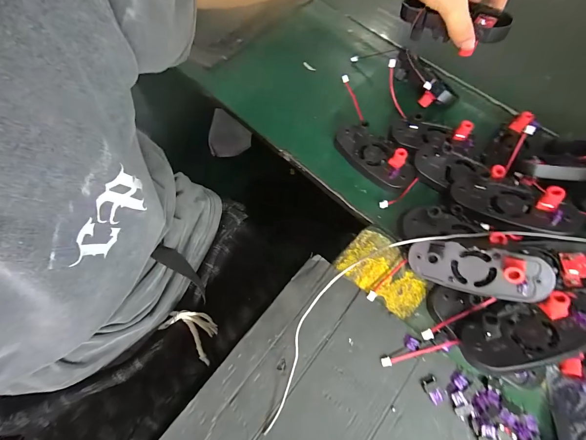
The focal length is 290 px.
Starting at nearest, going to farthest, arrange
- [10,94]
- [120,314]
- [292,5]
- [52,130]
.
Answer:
[10,94], [52,130], [120,314], [292,5]

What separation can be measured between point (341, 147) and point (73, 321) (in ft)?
1.125

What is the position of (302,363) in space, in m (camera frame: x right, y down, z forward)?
(0.009, 0.141, 0.287)

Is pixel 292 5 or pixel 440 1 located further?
pixel 292 5

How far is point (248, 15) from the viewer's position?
1.665ft

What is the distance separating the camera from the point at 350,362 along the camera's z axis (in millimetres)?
290

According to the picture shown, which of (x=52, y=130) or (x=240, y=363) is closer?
(x=52, y=130)

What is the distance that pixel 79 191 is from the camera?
7.52 inches

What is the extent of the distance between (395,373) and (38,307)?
309mm

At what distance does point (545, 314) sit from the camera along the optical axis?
10.48 inches

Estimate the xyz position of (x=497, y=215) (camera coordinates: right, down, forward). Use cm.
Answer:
(21.5, -0.5, 30.6)

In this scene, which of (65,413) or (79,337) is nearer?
(79,337)

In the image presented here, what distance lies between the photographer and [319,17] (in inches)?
20.44

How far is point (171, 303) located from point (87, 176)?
9.43 inches

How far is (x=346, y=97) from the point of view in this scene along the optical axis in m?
0.435

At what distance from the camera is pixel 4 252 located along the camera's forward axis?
16.0cm

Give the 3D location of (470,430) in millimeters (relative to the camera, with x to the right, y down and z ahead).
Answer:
(160, 190, 263)

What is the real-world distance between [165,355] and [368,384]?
252mm

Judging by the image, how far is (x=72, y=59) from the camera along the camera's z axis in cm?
15.4

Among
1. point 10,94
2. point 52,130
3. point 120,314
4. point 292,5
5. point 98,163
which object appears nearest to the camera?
point 10,94

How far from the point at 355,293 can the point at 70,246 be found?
0.840 feet

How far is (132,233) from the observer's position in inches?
10.67

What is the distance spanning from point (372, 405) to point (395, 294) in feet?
0.359
